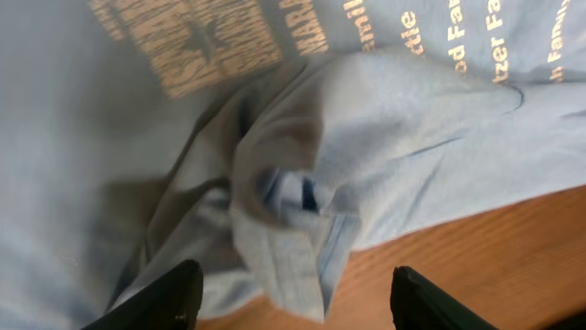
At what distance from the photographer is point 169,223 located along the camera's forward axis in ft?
0.500

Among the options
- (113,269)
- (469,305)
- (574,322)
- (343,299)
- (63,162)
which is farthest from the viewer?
(574,322)

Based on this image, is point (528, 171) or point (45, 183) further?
point (528, 171)

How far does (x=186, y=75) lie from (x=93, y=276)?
0.380 feet

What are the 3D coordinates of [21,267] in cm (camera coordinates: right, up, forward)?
(-13.1, -4.9, 15.2)

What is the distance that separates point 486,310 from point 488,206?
3.82 inches

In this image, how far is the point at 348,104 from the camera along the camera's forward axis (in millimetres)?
139

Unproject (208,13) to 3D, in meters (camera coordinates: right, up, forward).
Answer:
(-0.033, 0.059, 0.122)

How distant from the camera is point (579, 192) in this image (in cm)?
19.5

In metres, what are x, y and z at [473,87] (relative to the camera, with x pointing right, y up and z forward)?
(0.087, 0.037, 0.148)

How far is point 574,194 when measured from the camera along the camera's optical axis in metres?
0.194

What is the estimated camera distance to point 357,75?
0.136 metres

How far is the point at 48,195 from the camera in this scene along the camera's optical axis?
14.0 centimetres

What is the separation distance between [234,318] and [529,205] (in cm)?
19.7

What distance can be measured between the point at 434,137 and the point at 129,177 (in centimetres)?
14.8

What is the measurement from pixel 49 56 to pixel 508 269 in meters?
0.285

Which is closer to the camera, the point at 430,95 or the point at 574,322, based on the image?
the point at 430,95

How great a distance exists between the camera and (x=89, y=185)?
14.1 cm

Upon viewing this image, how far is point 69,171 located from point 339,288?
0.157m

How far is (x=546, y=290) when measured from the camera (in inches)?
9.01

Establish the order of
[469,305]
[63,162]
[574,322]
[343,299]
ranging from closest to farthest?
[63,162], [343,299], [469,305], [574,322]

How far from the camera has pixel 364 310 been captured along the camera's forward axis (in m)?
0.205

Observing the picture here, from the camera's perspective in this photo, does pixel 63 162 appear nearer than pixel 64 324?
Yes
